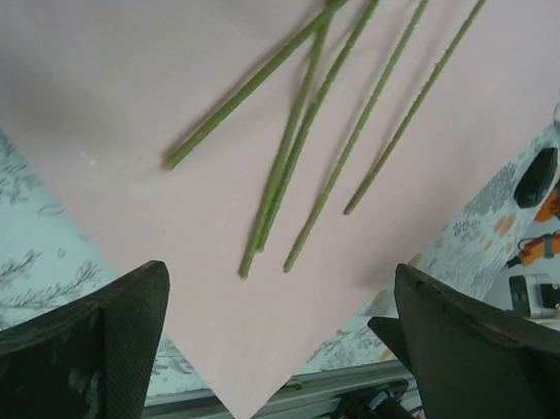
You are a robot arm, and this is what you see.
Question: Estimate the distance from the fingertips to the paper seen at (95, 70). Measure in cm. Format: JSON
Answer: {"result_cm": 11.4}

